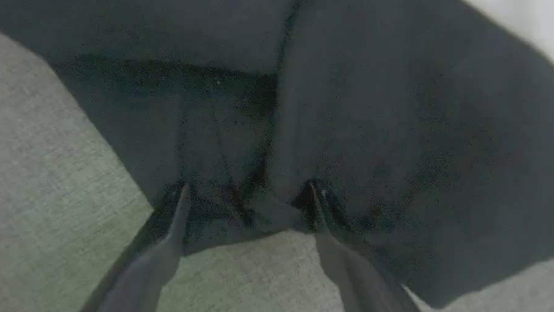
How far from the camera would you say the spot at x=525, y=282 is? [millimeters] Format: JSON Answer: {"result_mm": 149}
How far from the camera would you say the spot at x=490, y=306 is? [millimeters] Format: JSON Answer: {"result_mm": 146}
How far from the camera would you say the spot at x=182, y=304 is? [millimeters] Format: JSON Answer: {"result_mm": 106}
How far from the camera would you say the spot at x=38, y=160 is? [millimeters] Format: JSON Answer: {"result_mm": 87}
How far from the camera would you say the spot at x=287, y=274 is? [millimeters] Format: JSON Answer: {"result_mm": 113}
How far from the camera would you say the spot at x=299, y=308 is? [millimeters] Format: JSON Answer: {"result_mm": 118}
